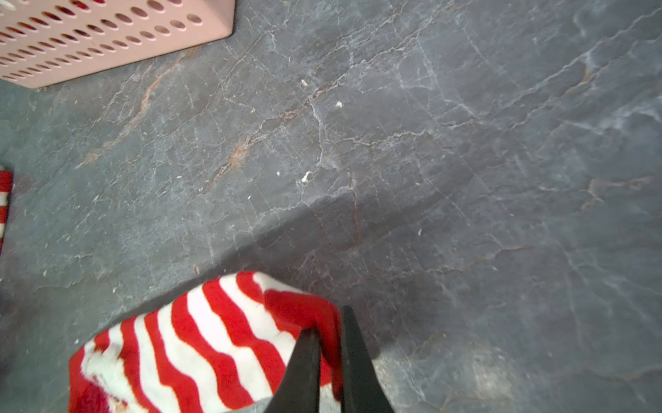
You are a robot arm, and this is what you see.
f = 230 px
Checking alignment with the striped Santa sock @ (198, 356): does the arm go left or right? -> Left
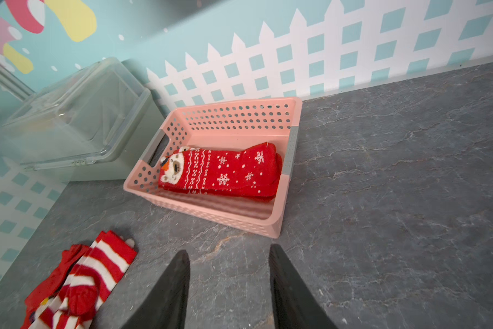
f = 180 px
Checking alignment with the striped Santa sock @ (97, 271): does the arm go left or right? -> Left
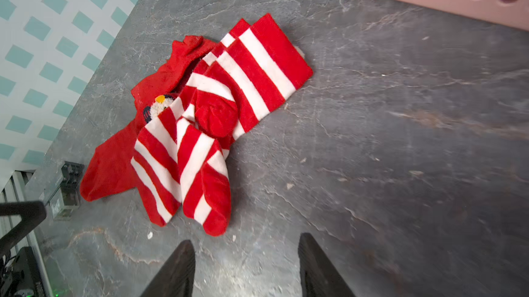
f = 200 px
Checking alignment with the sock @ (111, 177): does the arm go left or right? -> Left
